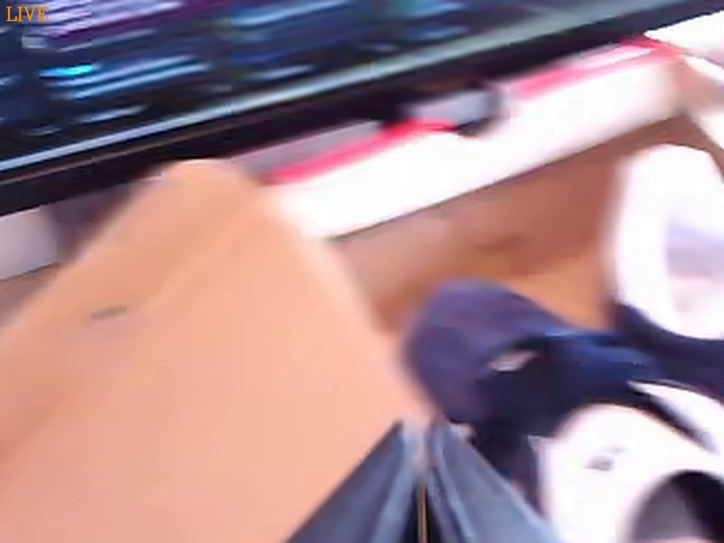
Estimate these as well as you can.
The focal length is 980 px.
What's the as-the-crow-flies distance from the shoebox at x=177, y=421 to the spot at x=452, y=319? about 12.9 centimeters
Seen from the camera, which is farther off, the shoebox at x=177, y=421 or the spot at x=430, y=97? the spot at x=430, y=97
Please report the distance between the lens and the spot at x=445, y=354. about 42.7 centimeters
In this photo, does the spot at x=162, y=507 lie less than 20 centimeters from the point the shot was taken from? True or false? false
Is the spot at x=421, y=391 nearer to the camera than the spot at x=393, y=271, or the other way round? the spot at x=421, y=391
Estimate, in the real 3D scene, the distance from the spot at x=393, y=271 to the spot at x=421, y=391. about 8.5 centimeters
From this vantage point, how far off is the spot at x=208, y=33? about 45.2 centimeters
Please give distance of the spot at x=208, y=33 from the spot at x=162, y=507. about 21.3 centimeters
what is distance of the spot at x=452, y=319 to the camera about 44.3 centimeters
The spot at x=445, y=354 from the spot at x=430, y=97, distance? about 13.9 centimeters
